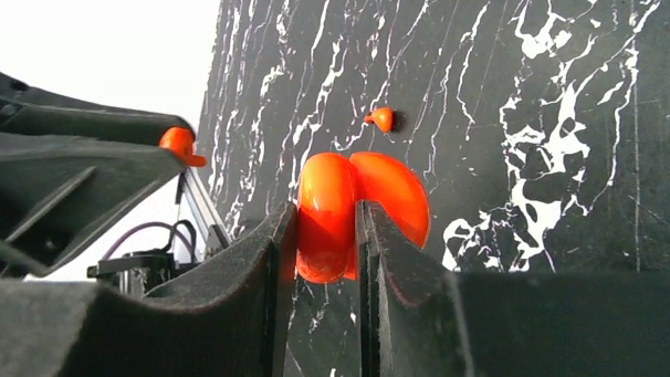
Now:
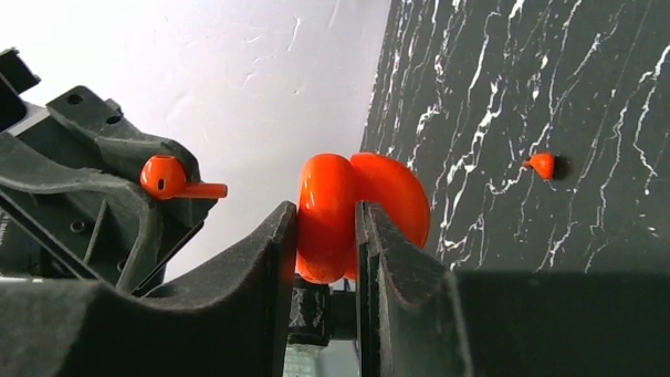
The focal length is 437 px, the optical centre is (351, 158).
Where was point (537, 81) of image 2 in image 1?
[376, 41]
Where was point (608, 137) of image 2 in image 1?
[437, 91]
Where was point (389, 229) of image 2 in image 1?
on the gripper
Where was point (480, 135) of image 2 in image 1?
[324, 94]
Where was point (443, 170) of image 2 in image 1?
[289, 131]
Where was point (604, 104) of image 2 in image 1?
[432, 62]
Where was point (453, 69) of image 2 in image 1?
[296, 29]
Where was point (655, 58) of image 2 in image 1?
[472, 20]
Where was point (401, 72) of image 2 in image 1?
[242, 32]
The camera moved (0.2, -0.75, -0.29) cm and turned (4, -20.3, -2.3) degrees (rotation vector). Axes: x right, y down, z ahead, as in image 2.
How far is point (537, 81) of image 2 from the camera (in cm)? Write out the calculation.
Same point in image 1: (376, 41)
Lens distortion: small
With the camera's turn undone = (376, 41) rotated by (-4, 20.3, 2.3) degrees = (544, 69)
Disparity in y = 69 - 81 = -12 px
Pixels from centre = 69 - 158 = -89 px
Depth = (focal length · move down - pixels from centre · move ahead) / disparity = (437 · (-0.75) - (-89) · (-0.29)) / (-12) = (-327.75 - 25.81) / (-12) = -353.56 / (-12) = 29.5 cm
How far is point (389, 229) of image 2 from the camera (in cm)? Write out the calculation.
Same point in image 1: it moves with the camera, so can't triangulate
Estimated depth ≈ 11.2 cm
